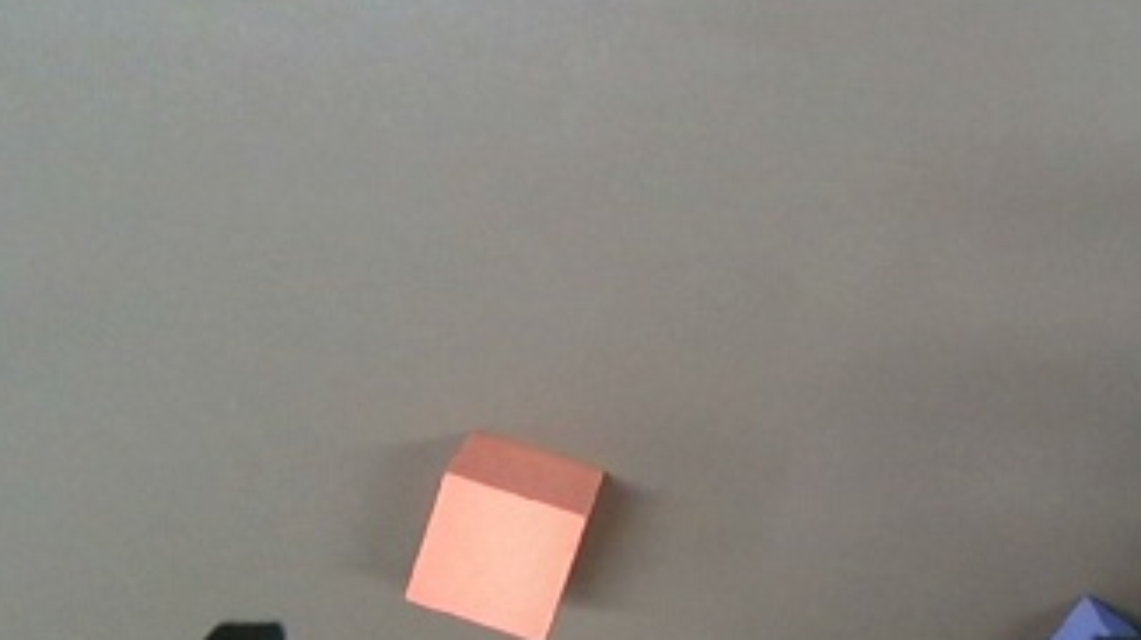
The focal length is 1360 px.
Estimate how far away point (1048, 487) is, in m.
0.623
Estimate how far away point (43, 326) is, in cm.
60.8
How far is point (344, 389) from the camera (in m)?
0.614
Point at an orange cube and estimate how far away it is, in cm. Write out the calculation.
Pixel: (519, 501)
Edge pixels: (476, 620), (534, 447)
Apparent size = sqrt((534 - 476)**2 + (620 - 447)**2) = 182 px
Physical size ~ 7.7 cm
Depth = focal length * physical size / apparent size = 1360 * 7.7 / 182 = 57.5 cm
